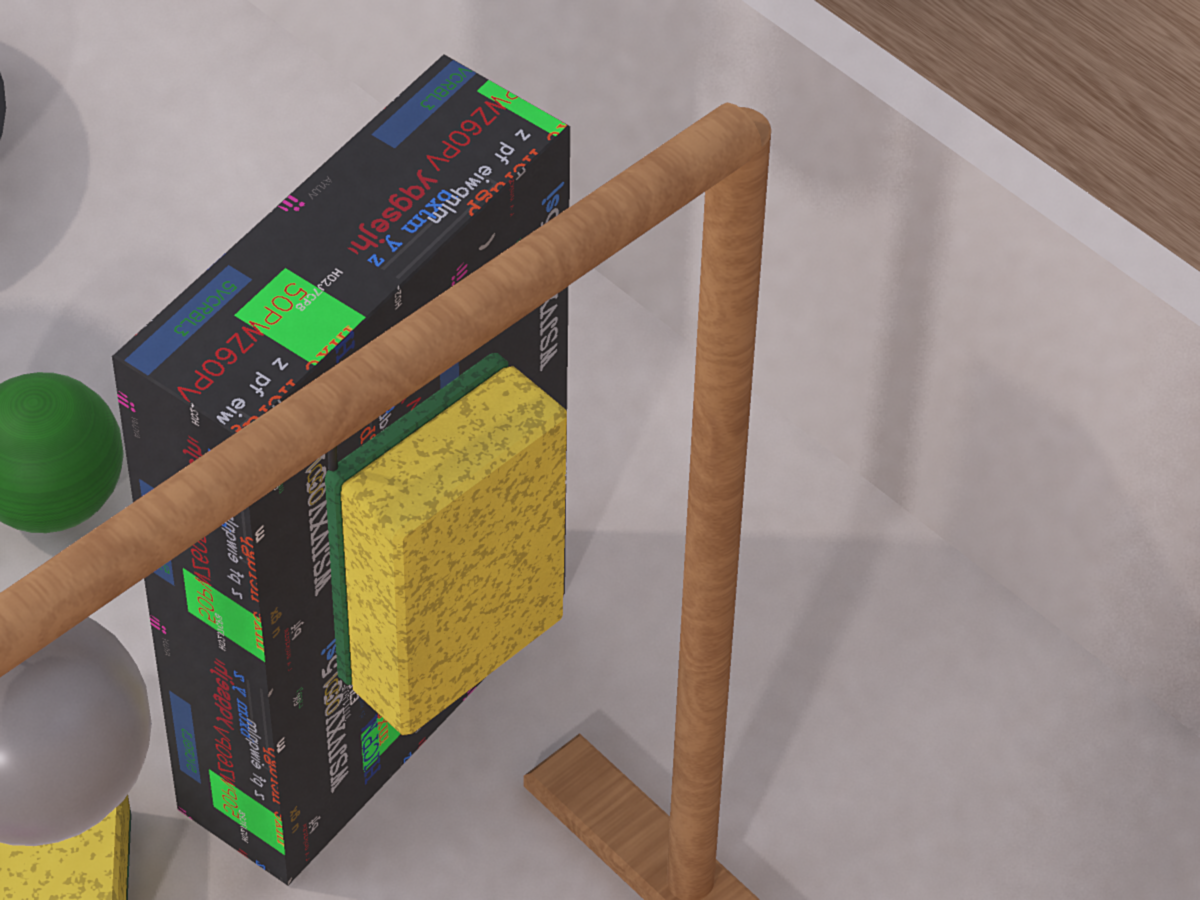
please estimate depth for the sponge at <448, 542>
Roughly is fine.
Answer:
1.0 meters
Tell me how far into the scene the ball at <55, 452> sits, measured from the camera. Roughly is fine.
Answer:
1.5 meters
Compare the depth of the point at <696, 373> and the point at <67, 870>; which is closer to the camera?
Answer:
The point at <696, 373>
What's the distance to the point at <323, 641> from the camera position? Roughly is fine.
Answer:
1.3 meters
